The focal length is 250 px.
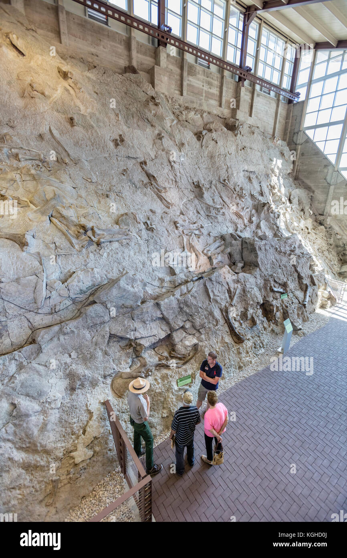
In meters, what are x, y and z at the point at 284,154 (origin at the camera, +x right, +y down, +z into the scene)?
(7.42, -8.30, 16.92)

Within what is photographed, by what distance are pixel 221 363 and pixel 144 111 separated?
9.91 meters

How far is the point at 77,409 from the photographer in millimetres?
4672

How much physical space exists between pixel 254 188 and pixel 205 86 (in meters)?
5.75

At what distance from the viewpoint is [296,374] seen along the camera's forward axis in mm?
6621

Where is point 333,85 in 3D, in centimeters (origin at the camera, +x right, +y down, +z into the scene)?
(975, -1172, 1541)

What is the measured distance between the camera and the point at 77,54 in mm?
9461

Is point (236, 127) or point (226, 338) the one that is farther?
point (236, 127)

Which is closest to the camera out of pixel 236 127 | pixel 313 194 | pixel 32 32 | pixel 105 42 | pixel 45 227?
pixel 45 227

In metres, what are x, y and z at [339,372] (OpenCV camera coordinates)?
(4.40, 2.48, 6.72)

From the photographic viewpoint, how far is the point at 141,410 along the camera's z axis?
3840 millimetres

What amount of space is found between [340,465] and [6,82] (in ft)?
40.1

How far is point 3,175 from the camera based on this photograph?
662cm

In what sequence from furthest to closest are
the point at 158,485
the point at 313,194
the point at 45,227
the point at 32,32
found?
1. the point at 313,194
2. the point at 32,32
3. the point at 45,227
4. the point at 158,485

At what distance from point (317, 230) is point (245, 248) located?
9631mm

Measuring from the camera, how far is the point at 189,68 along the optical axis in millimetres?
12375

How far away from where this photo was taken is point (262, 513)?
3.73 m

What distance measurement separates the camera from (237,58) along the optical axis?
14492 millimetres

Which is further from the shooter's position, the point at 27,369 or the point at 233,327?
the point at 233,327

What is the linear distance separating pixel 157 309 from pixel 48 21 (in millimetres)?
10768

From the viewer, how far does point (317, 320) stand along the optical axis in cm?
941

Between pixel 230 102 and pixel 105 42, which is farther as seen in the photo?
pixel 230 102

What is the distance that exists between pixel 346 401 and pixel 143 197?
8.22m
